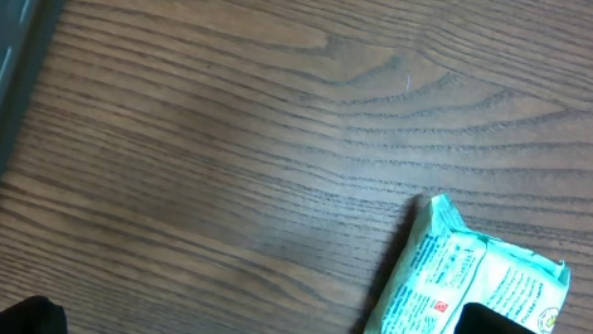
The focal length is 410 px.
How far across, left or right, is the teal packet from the jaws?
A. left: 9.2 cm
B. right: 9.2 cm

B

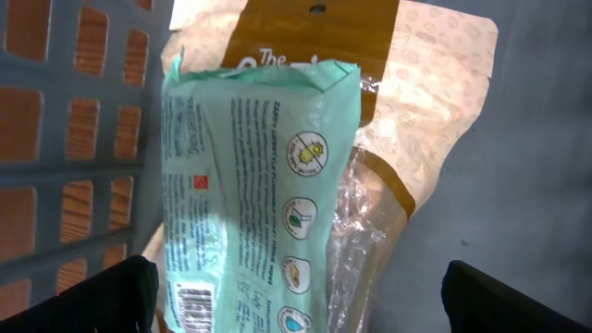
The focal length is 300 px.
How far across, left or right, is the teal packet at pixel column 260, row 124 from the jaws?

Left: 1.0 cm.

